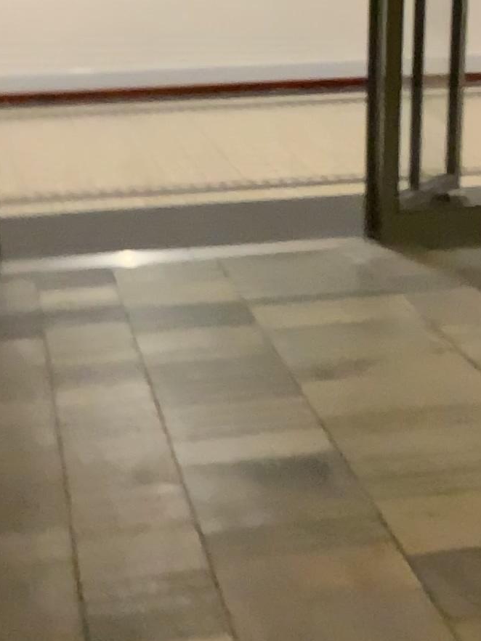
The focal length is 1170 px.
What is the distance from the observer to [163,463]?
127 inches

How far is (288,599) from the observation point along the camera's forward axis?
8.74ft

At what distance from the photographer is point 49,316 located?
169 inches

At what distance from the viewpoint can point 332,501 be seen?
3.06 meters

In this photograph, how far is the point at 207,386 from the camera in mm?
3708

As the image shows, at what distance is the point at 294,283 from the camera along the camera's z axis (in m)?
4.60

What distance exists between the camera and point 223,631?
2.56 metres
